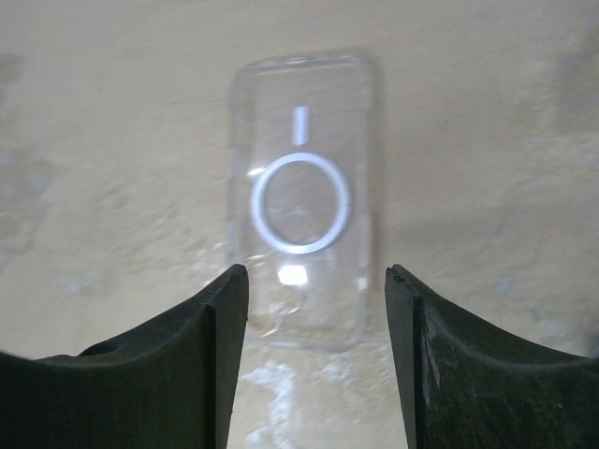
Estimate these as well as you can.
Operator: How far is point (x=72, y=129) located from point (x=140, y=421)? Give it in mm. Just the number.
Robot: 271
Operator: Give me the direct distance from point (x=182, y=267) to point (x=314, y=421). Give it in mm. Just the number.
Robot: 118
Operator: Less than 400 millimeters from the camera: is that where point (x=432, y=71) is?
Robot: yes
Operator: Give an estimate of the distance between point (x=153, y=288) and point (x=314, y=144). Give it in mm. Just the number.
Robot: 134
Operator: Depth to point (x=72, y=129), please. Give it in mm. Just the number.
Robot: 281
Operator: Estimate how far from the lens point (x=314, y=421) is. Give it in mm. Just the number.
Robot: 219
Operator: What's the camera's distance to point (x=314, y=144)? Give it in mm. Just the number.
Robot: 219
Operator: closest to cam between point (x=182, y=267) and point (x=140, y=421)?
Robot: point (x=140, y=421)
